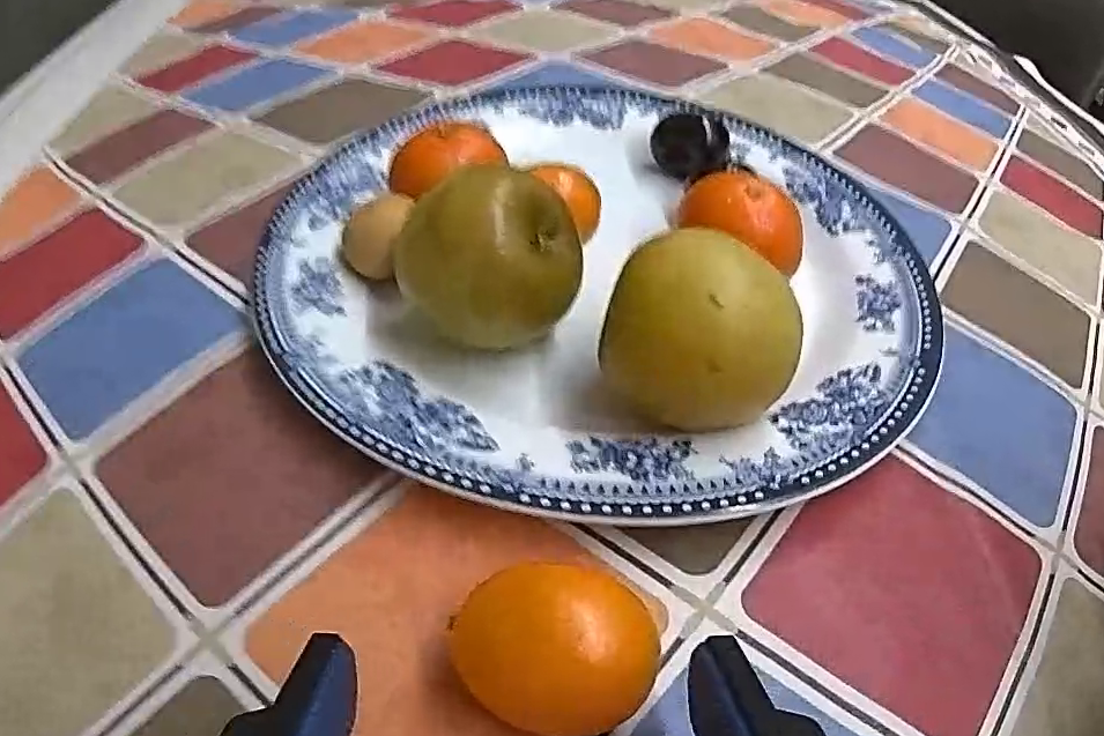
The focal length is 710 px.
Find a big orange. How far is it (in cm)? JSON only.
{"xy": [552, 645], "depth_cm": 11.9}
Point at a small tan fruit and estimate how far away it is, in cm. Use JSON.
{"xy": [371, 228], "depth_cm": 19.7}
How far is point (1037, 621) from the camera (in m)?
0.145
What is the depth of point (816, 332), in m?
0.200
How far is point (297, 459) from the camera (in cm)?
17.4
